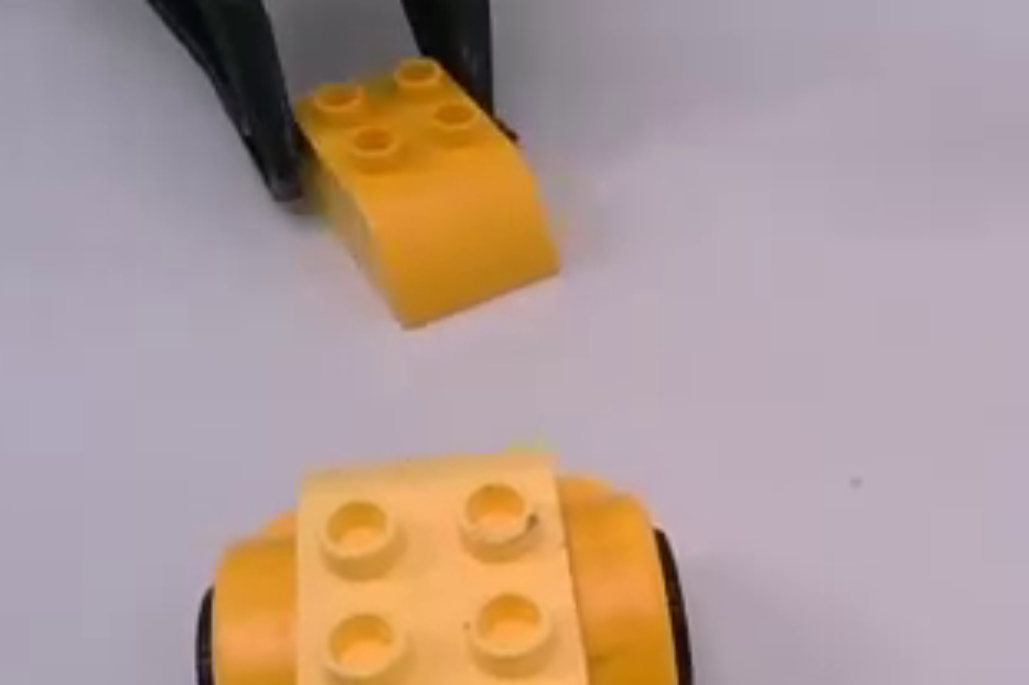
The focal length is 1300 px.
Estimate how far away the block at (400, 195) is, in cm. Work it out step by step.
Actual size ≈ 3.7 cm
Edges: (332, 221), (518, 151)
Apparent size = √((518 - 332)² + (221 - 151)²) = 199 px
Depth = focal length × actual size / apparent size = 1300 × 3.7 / 199 = 24.2 cm
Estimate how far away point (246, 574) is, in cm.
15.6
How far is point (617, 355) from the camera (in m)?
0.233
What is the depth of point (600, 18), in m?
0.307
